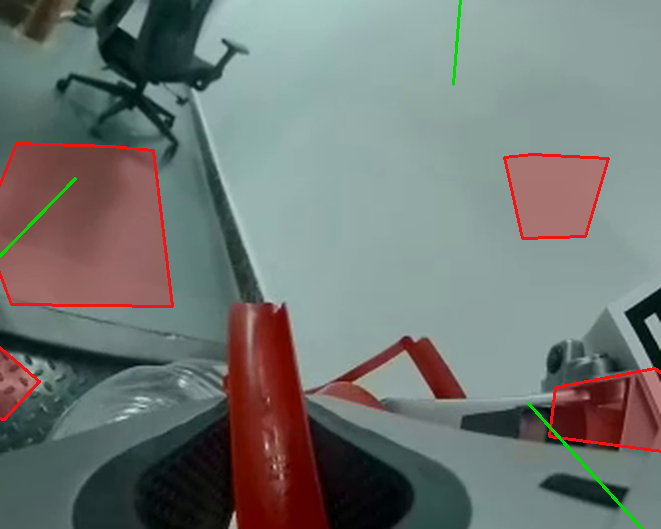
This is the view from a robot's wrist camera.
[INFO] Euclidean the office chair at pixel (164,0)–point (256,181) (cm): 78
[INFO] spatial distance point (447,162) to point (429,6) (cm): 65
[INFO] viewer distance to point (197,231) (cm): 103
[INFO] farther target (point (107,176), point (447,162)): point (107,176)
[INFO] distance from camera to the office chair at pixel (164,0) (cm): 72
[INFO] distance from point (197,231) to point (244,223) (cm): 18
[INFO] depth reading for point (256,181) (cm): 114
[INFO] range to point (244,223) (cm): 110
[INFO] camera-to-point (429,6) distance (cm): 83
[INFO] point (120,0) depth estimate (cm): 70
